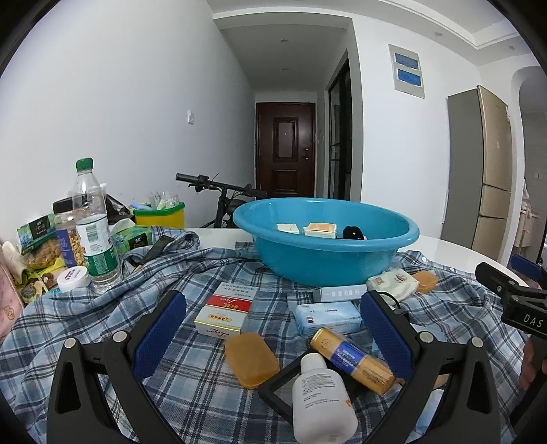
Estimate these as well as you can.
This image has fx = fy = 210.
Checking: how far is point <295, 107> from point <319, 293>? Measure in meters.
Straight-line distance, point <295, 107> to point <319, 293>: 4.297 m.
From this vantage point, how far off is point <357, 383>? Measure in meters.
The distance from the camera to point <357, 383> is 0.131 m.
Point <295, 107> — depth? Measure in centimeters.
The estimated depth of point <295, 107> from the camera is 368.5 cm.
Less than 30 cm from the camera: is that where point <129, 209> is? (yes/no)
No.
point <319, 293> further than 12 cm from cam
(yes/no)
Yes.
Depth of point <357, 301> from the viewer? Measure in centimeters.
The camera is separated from point <357, 301> by 24.9 cm.
